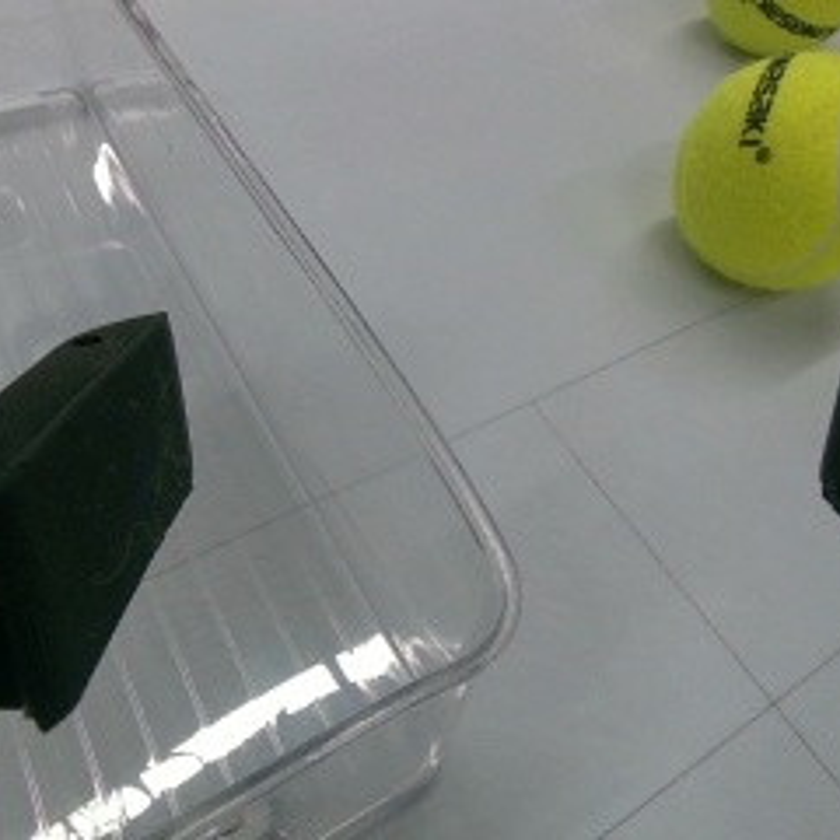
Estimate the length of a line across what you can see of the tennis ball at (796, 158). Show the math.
Real size ≈ 6.2 cm
Edge pixels: (796, 54), (796, 288)
Size in pixels = 288 - 54 = 234 px
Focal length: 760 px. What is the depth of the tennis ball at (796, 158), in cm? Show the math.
Distance from the camera = focal length * real size / size in pixels = 760 * 6.2 / 234 = 20.1 cm
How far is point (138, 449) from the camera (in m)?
0.085
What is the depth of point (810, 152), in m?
0.192
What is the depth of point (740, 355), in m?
0.216
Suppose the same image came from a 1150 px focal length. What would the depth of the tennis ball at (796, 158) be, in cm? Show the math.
Distance from the camera = focal length * real size / size in pixels = 1150 * 6.2 / 234 = 30.5 cm
